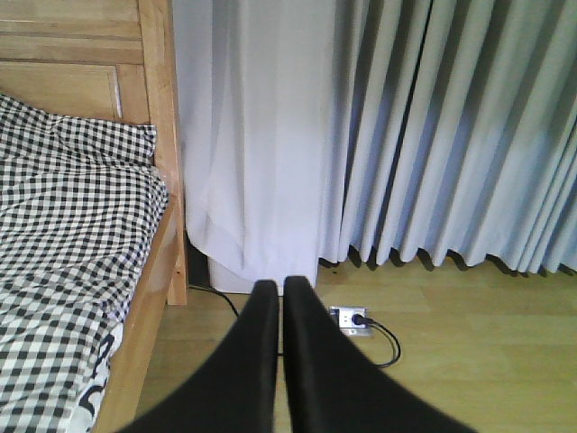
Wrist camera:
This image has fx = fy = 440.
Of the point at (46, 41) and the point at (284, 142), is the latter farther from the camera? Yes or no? Yes.
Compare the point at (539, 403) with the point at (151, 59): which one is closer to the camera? point at (151, 59)
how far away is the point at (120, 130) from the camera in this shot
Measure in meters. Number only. 1.073
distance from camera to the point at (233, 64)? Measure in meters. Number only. 1.120
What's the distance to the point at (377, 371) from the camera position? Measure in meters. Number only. 0.076
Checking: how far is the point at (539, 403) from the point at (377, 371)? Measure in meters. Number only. 1.375
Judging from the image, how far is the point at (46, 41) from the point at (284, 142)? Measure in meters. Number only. 0.603
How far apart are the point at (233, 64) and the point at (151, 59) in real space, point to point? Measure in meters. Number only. 0.201
